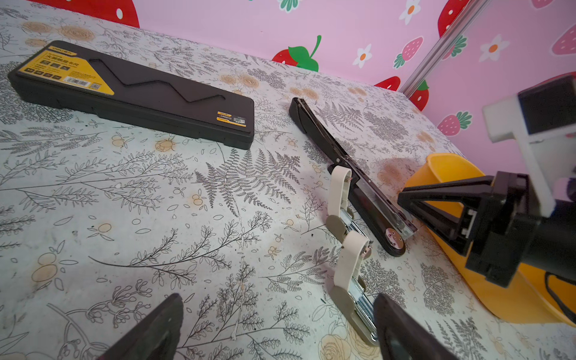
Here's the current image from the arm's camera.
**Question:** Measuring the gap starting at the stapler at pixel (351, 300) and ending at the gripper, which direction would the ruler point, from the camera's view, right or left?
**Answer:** Left

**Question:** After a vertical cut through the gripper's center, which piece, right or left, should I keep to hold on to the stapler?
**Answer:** Right

